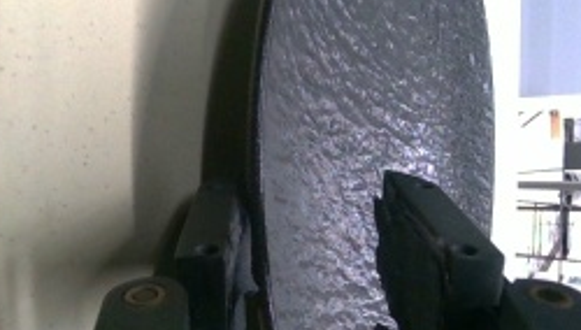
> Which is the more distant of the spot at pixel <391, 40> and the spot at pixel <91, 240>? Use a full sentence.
In this photo, of the spot at pixel <391, 40> and the spot at pixel <91, 240>, the more distant one is the spot at pixel <391, 40>.
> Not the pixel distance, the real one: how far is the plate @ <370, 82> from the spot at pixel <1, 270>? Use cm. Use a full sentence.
Between the plate @ <370, 82> and the spot at pixel <1, 270>, the distance is 12.5 cm.
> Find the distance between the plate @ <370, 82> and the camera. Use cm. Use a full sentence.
The camera depth at the plate @ <370, 82> is 16.9 cm.
